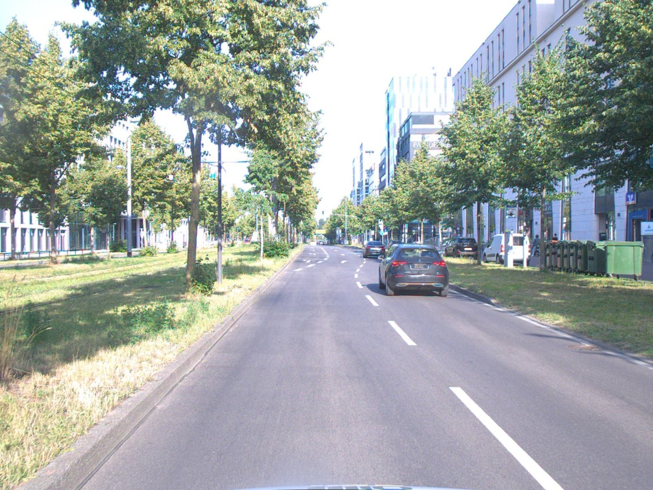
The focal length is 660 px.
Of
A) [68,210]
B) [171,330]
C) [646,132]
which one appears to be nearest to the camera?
[171,330]

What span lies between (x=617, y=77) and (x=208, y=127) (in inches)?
414

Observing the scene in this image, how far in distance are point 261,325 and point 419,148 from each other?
45.5 meters

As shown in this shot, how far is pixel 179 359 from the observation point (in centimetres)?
769

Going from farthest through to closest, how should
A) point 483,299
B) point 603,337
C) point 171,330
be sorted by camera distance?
point 483,299 → point 603,337 → point 171,330

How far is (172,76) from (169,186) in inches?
1750

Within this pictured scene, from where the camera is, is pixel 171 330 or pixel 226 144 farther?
pixel 226 144

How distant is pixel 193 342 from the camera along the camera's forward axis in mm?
8841

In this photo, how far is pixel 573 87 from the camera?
16.8 m

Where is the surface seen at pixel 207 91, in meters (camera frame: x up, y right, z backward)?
(3.09, -2.52, -13.90)

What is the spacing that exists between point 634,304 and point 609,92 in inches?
201

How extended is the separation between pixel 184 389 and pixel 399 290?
12.1 metres

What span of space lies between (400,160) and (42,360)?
59.4 metres

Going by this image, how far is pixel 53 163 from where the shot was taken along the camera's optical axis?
33.8m

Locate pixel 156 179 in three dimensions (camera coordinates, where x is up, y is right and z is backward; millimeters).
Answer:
(5114, -13864, -53589)

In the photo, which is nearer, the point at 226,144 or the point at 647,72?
the point at 647,72

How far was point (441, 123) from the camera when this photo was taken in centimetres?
3588

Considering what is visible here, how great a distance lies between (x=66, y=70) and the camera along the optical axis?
573 inches

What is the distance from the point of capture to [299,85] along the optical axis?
16.9 m

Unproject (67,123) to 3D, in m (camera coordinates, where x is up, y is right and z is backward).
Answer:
(5.85, -13.11, -33.28)

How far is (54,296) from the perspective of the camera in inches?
648

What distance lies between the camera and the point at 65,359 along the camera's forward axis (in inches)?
290

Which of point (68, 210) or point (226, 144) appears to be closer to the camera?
point (226, 144)
